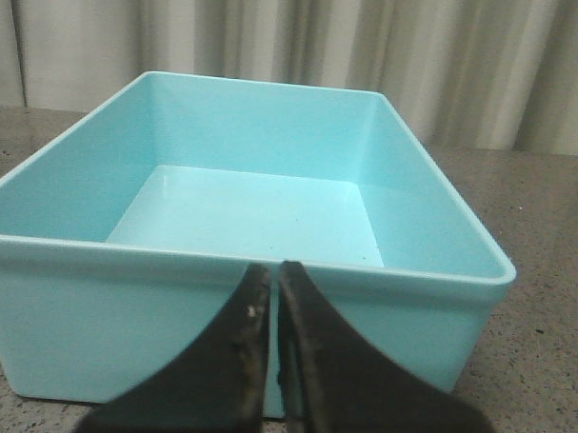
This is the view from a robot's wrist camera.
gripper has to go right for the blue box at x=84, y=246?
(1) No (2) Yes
1
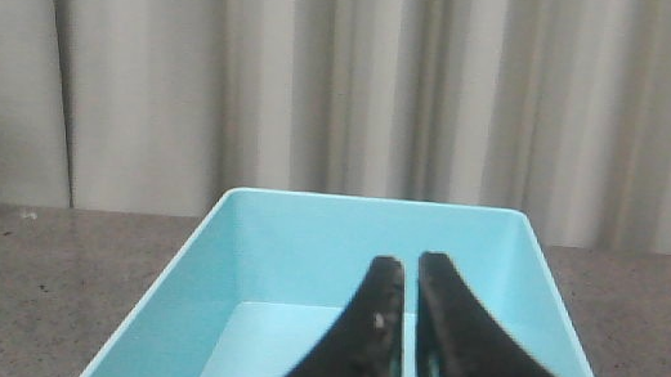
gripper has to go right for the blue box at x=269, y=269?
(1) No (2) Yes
1
